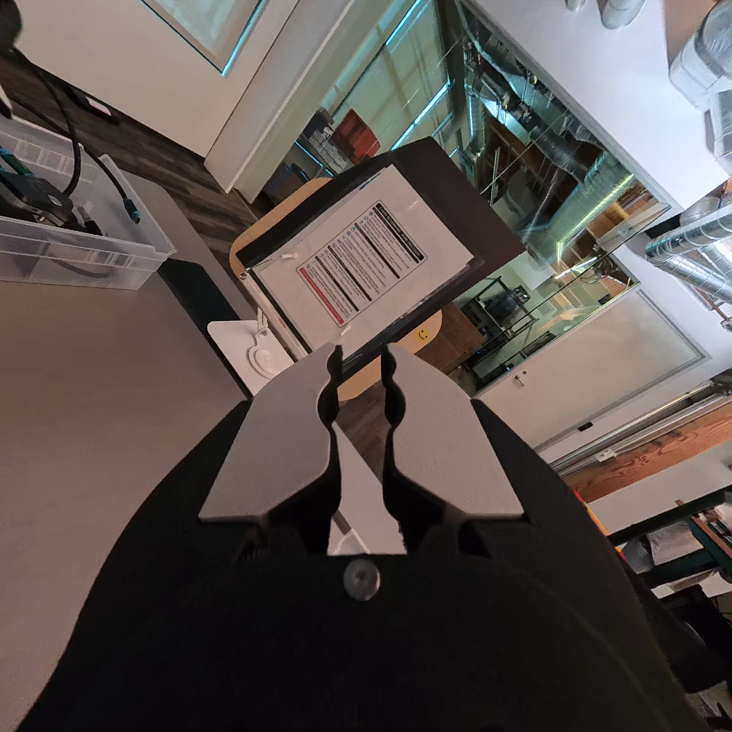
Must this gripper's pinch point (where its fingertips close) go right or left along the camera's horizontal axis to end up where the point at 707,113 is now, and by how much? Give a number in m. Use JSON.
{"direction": "right", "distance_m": 2.100}

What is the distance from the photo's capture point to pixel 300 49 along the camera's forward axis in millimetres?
2603

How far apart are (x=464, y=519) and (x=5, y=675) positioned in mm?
359

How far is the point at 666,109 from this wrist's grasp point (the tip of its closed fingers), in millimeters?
3092

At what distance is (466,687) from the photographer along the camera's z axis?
0.040 m

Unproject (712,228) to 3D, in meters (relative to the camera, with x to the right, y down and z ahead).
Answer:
(2.371, -0.941, 2.102)

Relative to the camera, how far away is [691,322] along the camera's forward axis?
3053mm

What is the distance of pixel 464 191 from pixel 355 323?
1.036 ft

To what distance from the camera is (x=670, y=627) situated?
2.355 ft

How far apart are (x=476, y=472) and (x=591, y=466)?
3.146m

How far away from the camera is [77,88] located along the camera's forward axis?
2.140 m

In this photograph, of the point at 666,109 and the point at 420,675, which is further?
the point at 666,109

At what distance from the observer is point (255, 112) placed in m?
2.841

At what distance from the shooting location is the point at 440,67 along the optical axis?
420.6 cm

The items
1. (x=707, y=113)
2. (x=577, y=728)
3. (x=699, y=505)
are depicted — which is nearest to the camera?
(x=577, y=728)

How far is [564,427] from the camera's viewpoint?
12.096 ft

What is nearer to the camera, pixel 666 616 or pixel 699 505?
pixel 666 616

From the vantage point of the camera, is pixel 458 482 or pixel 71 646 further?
pixel 458 482

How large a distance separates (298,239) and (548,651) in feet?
1.809

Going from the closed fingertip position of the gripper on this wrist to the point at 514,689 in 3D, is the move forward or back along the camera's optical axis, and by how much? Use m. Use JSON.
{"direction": "back", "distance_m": 0.105}

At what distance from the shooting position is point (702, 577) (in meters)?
2.033

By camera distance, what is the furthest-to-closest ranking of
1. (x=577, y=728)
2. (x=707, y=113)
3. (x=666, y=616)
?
(x=707, y=113), (x=666, y=616), (x=577, y=728)

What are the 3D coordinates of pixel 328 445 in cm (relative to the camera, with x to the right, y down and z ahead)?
(-1.0, 2.1, 7.9)

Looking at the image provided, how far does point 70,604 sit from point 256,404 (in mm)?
322

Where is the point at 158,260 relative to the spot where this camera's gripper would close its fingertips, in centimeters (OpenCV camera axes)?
(-31.5, -15.3, 32.4)

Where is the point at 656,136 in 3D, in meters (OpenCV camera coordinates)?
(1.883, -1.488, 1.990)

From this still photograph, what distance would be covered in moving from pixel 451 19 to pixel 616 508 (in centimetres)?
625.0
